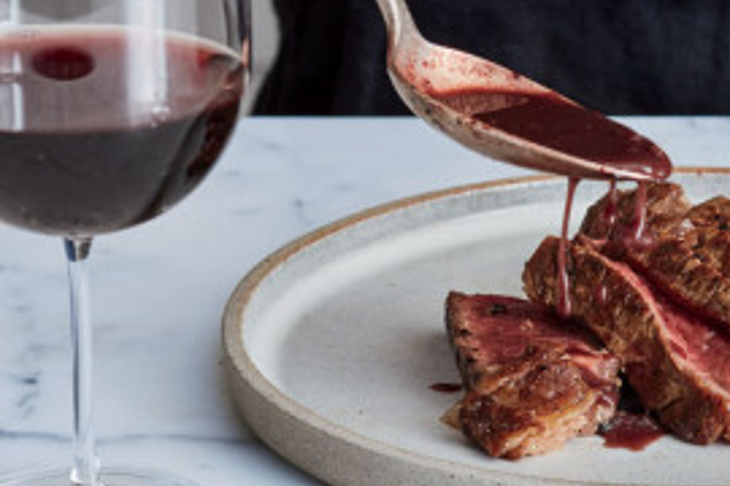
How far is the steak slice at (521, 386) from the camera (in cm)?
150.4
